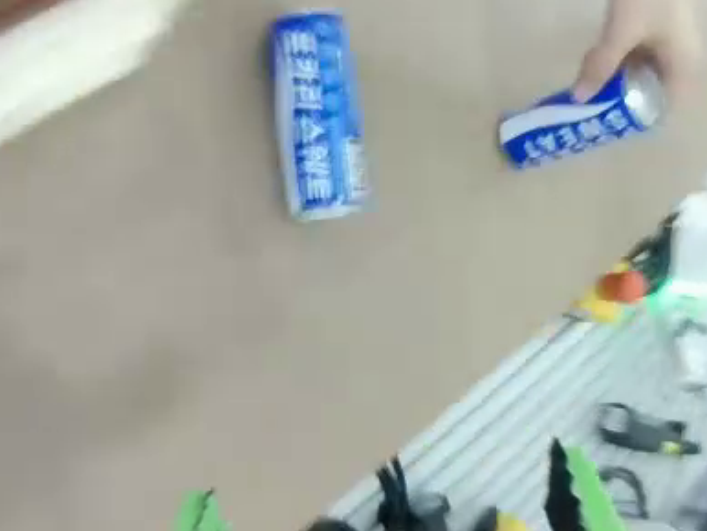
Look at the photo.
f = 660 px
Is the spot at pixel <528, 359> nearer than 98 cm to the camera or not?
yes

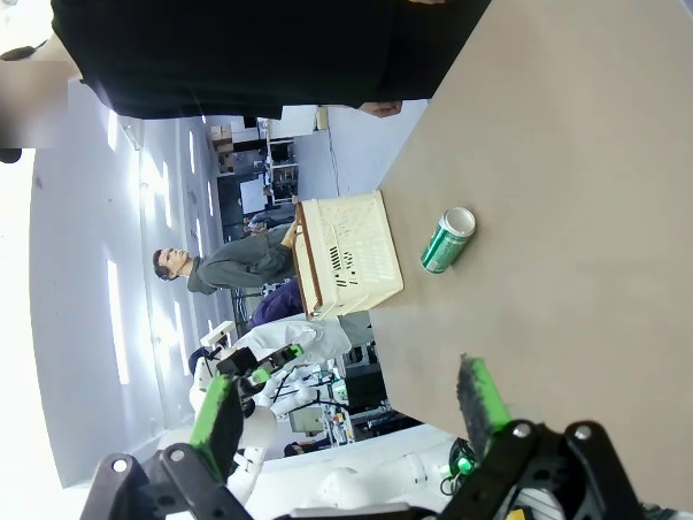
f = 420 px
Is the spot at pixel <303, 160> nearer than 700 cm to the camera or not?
yes

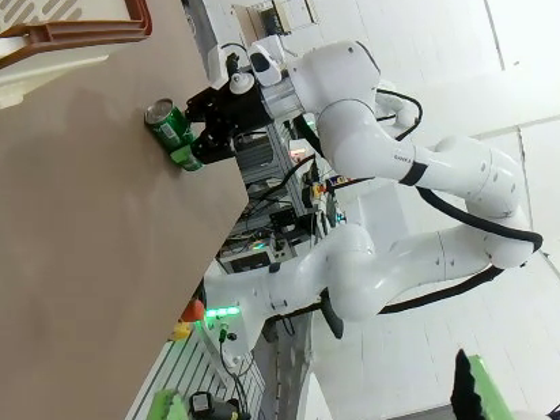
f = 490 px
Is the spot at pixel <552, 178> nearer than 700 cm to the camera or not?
yes

